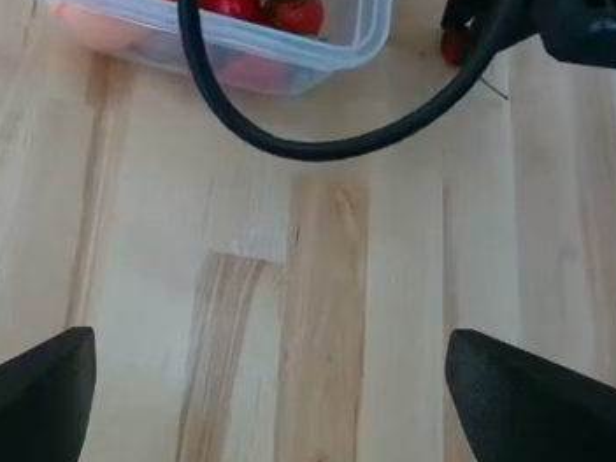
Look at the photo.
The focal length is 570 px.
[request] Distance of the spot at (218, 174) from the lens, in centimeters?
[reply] ~28.4 cm
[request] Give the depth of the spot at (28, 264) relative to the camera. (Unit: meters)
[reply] ~0.239 m
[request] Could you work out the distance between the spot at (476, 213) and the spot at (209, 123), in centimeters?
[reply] ~15.5 cm
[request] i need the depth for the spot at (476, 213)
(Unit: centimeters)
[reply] ~33.2 cm
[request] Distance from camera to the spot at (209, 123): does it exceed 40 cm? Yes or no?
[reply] no
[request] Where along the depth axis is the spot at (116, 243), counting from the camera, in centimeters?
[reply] ~25.6 cm
